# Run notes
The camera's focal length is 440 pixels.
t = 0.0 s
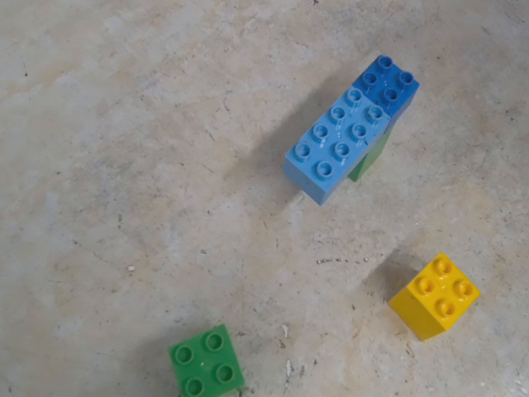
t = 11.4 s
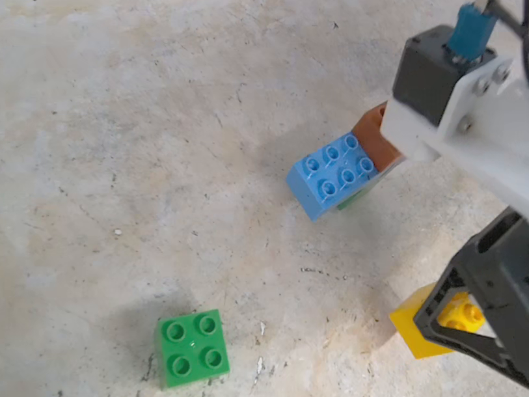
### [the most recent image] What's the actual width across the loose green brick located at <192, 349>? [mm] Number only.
35

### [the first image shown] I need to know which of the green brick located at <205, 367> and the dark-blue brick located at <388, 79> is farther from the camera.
dark-blue brick

